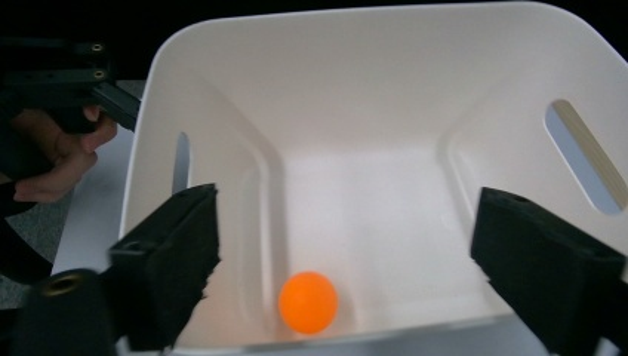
The z-distance from the camera to the point at x=446, y=126 is 313 mm.
The z-distance from the camera to the point at x=262, y=318 is 249 mm.
The z-distance from the camera to the point at x=165, y=319 is 65 mm.
The z-distance from the camera to the point at x=153, y=89 is 168 mm.
The z-distance from the camera to the point at x=572, y=315 is 68 mm.
The z-distance from the camera to the point at x=570, y=212 is 221 mm.
The depth of the point at x=440, y=246 is 279 mm.
